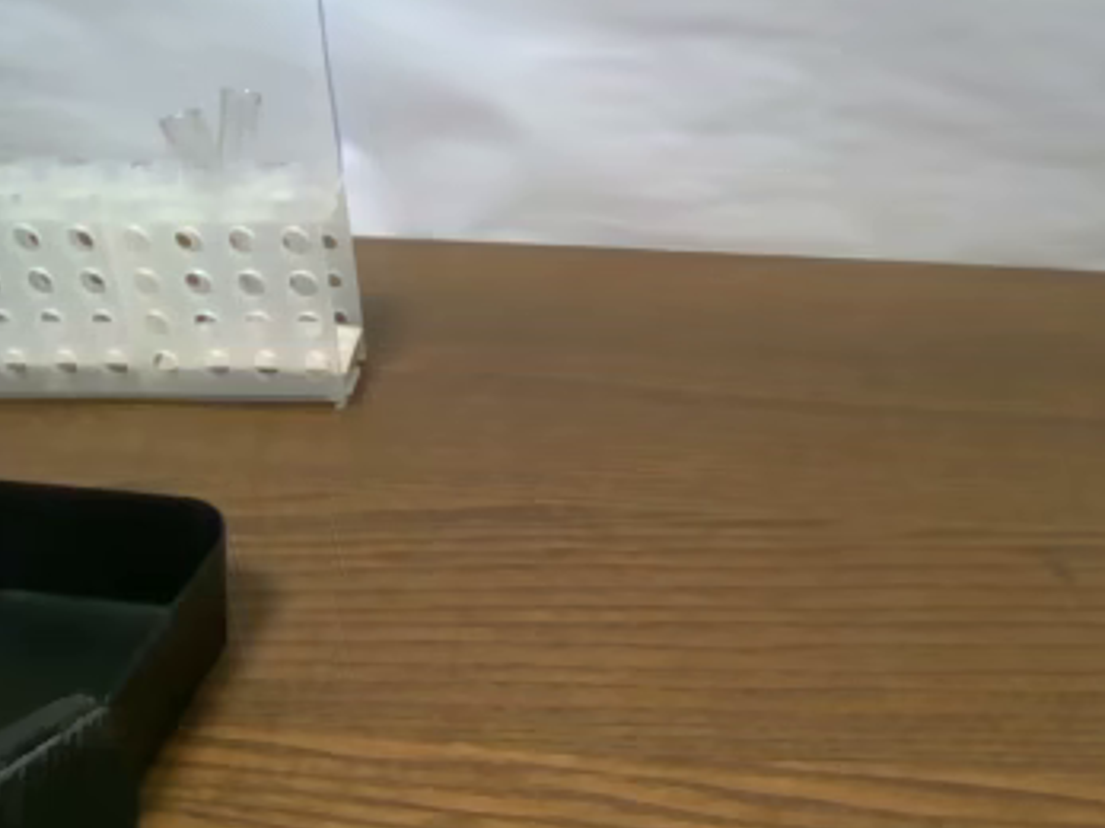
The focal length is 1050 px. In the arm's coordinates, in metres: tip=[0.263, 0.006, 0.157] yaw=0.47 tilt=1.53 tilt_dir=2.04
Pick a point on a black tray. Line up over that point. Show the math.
Black tray: at (97, 622)
Where the gripper would land: below the picture
Gap right in the picture ≈ -0.181 m
Gap up in the picture ≈ 0.195 m
Picture right, in the arm's axes = (cos(yaw), sin(yaw)) = (cos(0.47), sin(0.47)) = (0.892, 0.453)
Picture up, in the arm's axes = (-sin(yaw), cos(yaw)) = (-0.453, 0.892)
Move = gap right × picture right + gap up × picture up = -0.181 × (0.892, 0.453) + 0.195 × (-0.453, 0.892) = (-0.250, 0.092) m
New position = tip + move = (0.263, 0.006) + (-0.250, 0.092) = (0.013, 0.098) m
Length of the move = √((-0.250)² + 0.092²) = 0.266 m
Lined up already (within 0.02 m)? 0.266 ≥ 0.02, so no
